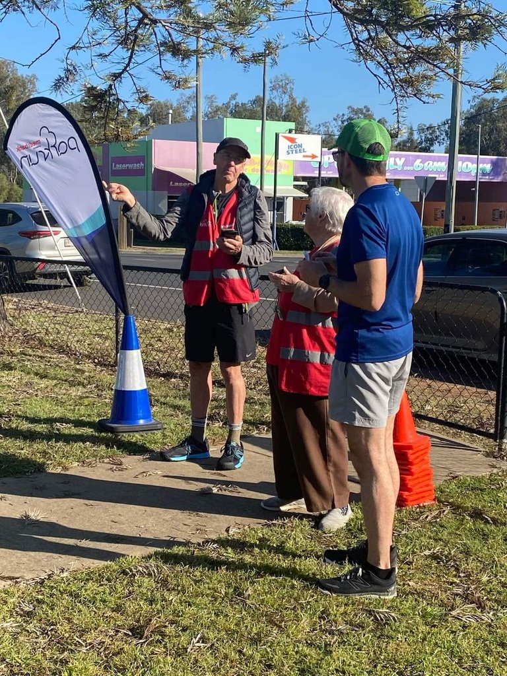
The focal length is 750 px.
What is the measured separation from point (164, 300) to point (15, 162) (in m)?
7.17

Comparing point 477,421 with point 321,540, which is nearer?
point 321,540

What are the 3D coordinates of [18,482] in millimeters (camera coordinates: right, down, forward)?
(-1389, 857, 4453)

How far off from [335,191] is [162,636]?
2179 millimetres

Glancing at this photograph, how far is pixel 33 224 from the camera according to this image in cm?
1536

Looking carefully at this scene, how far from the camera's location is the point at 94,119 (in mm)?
6270

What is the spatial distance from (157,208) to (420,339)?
3166 centimetres

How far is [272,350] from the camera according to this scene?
4027mm

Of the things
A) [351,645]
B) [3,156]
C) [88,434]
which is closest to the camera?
[351,645]

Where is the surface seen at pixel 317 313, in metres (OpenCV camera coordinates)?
(0.33, -0.12, 3.83)

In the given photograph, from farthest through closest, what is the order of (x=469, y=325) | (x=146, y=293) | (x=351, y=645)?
(x=146, y=293)
(x=469, y=325)
(x=351, y=645)

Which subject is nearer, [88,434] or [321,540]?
[321,540]

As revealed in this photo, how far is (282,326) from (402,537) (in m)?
1.24

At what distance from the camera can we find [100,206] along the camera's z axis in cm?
543

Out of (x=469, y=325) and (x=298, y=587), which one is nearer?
(x=298, y=587)

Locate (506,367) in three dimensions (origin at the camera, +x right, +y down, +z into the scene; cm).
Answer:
(186, 22, 555)

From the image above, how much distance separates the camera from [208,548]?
363 cm

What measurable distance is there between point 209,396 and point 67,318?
6014 millimetres

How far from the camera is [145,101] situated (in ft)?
20.7

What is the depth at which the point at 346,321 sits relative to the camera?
10.4ft

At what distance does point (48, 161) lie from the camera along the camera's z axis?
5.88m

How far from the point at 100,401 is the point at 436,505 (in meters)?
3.18

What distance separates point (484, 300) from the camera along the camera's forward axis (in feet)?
25.5
